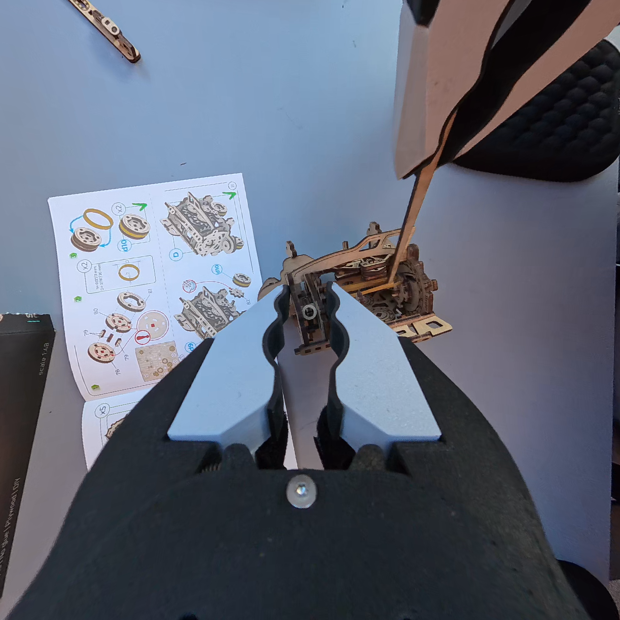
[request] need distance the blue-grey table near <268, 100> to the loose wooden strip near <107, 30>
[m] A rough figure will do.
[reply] Looks like 0.12 m.
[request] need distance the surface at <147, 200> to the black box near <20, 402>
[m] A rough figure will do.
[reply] Looks like 0.16 m.
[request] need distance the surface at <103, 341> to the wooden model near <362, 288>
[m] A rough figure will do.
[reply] Looks like 0.19 m.
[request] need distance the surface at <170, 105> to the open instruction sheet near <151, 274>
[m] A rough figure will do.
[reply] Looks like 0.13 m.
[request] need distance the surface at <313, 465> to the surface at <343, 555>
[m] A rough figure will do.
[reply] Looks like 0.19 m.
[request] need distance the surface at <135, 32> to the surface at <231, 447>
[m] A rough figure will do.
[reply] Looks like 0.31 m.
